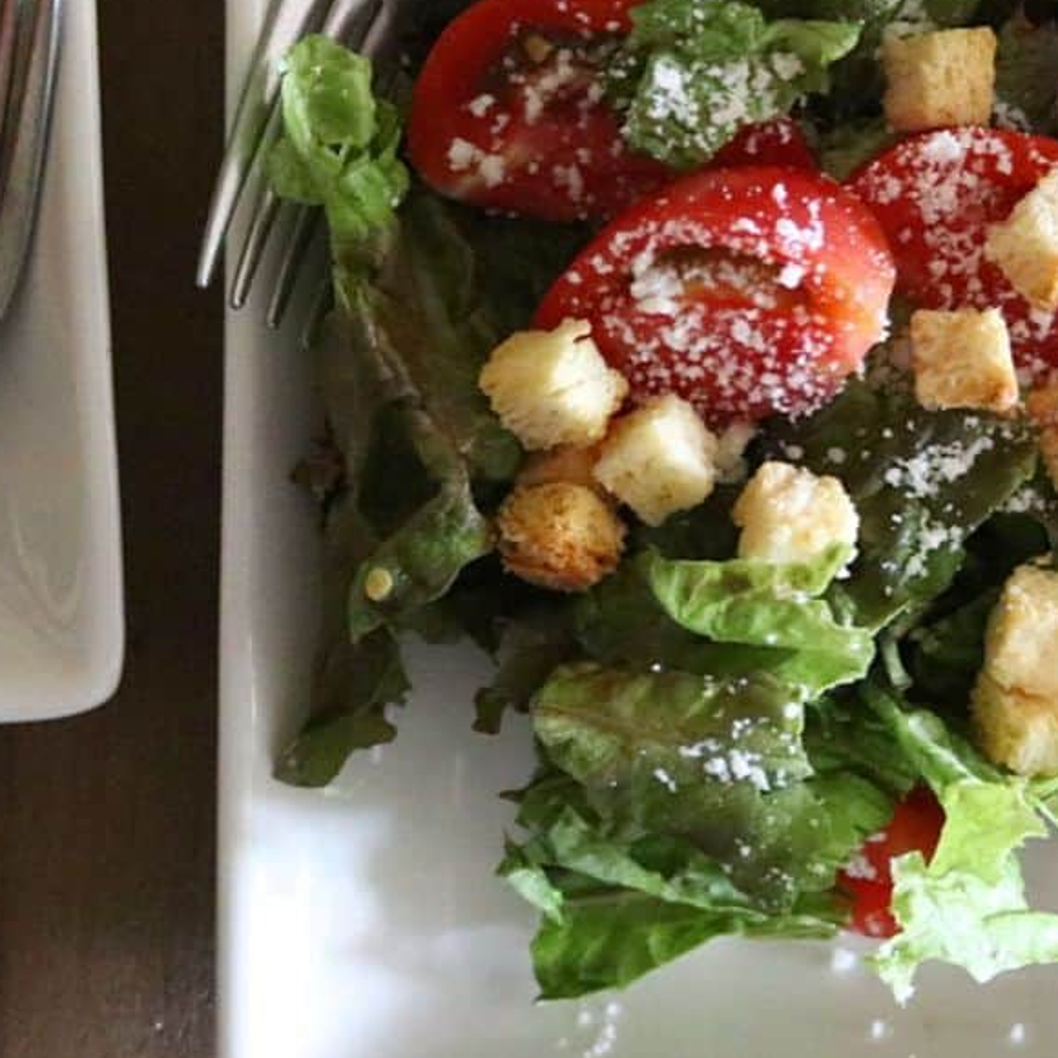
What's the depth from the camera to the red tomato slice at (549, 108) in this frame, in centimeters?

44.2 centimeters

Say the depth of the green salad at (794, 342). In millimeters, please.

430 millimeters

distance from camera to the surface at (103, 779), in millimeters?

470 millimeters

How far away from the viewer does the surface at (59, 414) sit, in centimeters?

44.2 centimeters

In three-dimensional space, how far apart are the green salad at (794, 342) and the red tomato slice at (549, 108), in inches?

2.0 inches

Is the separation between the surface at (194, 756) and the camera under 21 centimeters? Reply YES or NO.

NO

